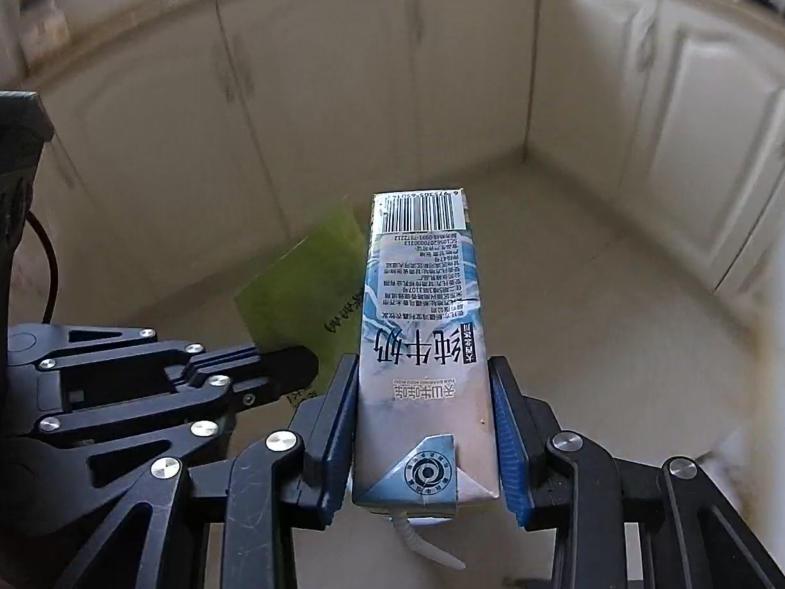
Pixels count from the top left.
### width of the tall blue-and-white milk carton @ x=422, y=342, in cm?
3.6 cm.

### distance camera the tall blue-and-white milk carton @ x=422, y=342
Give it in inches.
4.5 in.

